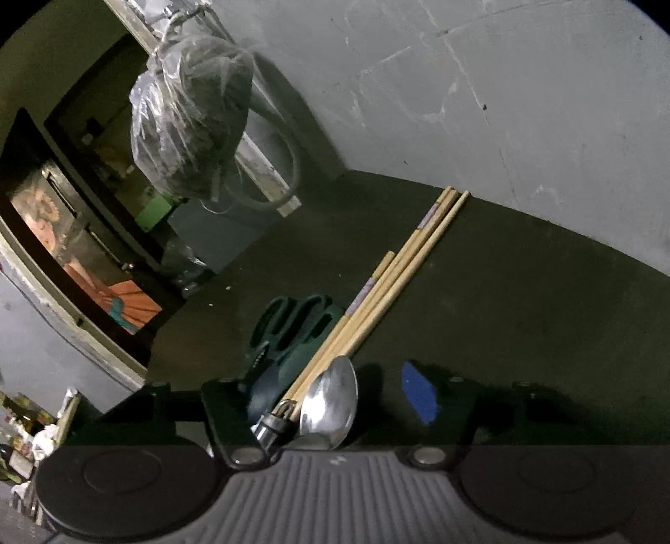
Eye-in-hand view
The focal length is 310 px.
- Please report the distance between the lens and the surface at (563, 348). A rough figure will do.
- 12 centimetres
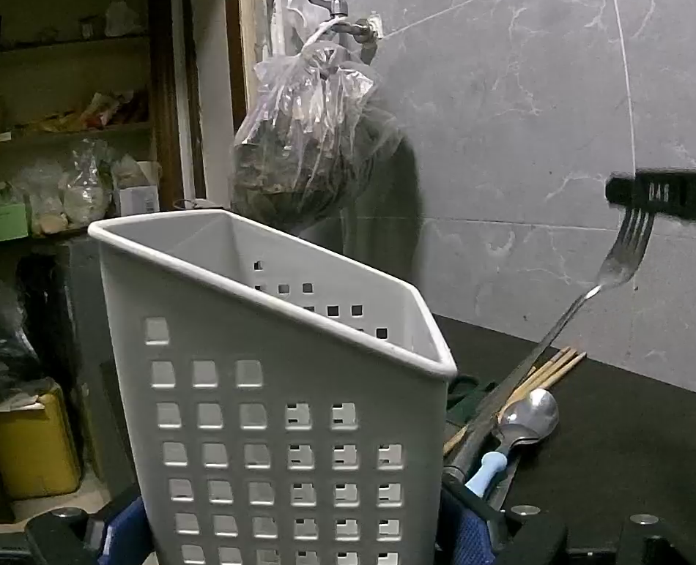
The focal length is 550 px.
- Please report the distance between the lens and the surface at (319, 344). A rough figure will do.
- 10 centimetres
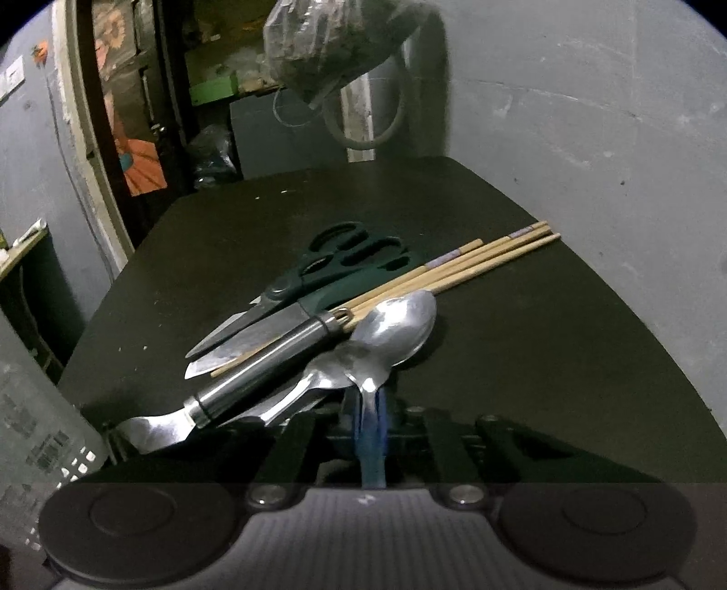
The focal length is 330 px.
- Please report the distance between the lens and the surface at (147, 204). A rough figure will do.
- 140 centimetres
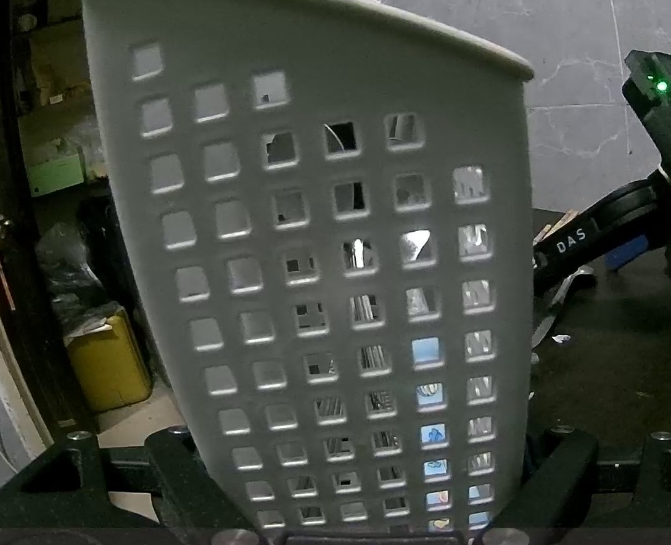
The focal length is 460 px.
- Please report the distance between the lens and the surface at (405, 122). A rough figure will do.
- 7 centimetres
